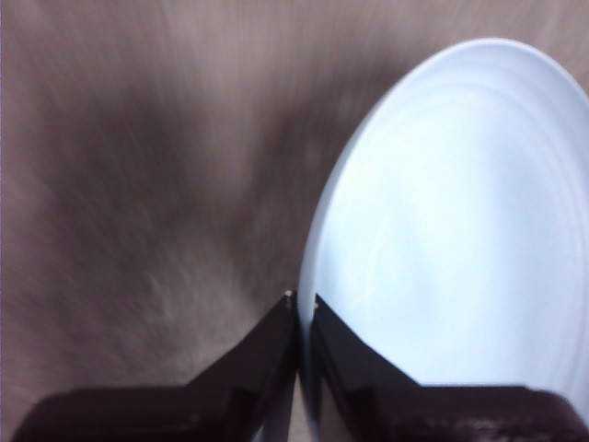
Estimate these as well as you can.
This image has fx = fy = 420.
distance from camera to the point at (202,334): 18.8 centimeters.
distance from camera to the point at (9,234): 17.4 centimeters.
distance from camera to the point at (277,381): 9.0 centimeters.
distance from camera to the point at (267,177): 20.6 centimeters.
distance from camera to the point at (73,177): 18.5 centimeters.
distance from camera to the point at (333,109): 22.1 centimeters.
